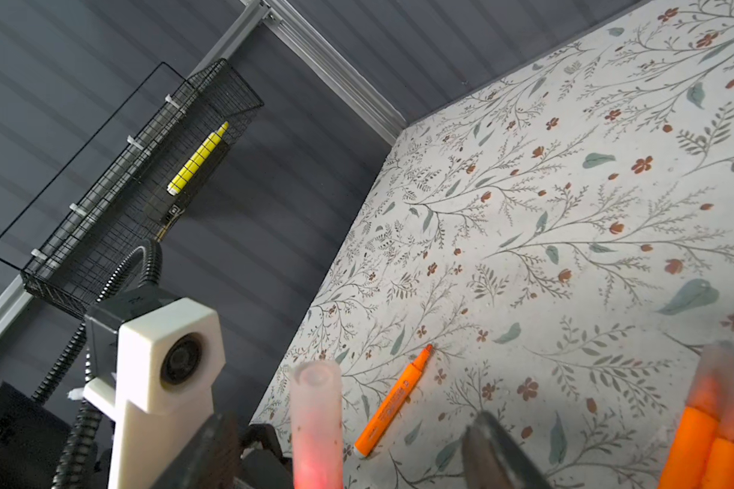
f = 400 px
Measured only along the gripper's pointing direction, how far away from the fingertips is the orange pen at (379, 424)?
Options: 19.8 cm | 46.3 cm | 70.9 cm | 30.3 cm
19.8 cm
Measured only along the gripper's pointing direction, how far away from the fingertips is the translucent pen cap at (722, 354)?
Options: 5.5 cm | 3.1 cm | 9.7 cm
9.7 cm
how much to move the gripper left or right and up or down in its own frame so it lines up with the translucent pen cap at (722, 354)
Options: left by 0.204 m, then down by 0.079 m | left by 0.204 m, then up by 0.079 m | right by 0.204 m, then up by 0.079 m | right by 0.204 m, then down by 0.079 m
right by 0.204 m, then down by 0.079 m
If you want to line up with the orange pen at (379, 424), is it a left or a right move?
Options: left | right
right
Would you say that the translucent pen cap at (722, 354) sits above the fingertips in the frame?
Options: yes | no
yes
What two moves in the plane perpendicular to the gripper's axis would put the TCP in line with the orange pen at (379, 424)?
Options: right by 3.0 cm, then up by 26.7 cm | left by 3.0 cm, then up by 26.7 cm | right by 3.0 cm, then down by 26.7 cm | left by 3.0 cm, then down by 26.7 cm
right by 3.0 cm, then down by 26.7 cm
